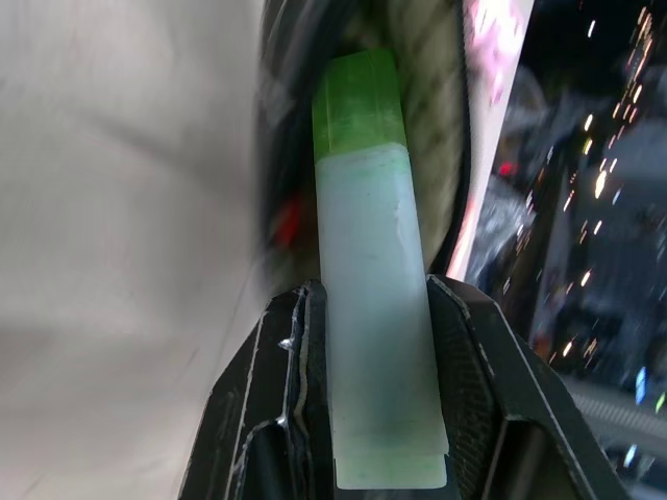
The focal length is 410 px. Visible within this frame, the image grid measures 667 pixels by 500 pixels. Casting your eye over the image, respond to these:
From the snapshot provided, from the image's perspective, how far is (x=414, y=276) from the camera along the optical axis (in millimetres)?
91

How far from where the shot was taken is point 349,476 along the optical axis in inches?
3.36

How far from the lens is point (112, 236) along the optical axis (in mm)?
160

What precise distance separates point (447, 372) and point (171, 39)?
0.557ft

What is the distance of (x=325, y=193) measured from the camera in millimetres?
101

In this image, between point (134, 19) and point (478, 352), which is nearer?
point (478, 352)

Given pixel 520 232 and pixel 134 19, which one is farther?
pixel 520 232

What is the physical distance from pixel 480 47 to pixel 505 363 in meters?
0.383

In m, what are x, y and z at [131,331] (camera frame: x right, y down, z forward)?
(-0.083, 0.034, 0.172)

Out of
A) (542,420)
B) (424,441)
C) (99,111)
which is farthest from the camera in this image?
(99,111)

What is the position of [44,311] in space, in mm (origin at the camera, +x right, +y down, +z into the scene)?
(-101, 22, 144)

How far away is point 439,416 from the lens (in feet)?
0.271

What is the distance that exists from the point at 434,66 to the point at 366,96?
0.059 feet

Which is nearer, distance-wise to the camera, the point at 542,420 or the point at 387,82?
the point at 542,420

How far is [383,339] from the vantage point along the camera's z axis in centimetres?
8.7

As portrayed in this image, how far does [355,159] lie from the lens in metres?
0.100

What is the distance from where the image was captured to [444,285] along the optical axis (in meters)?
0.087

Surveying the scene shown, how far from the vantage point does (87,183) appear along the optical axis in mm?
150

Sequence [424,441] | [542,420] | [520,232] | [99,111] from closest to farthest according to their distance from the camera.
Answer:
[542,420]
[424,441]
[99,111]
[520,232]

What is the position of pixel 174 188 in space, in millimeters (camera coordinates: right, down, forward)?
(-67, -27, 178)

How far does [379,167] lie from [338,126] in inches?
0.61

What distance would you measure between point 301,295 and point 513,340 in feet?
0.137

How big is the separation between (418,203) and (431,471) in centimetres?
6.6
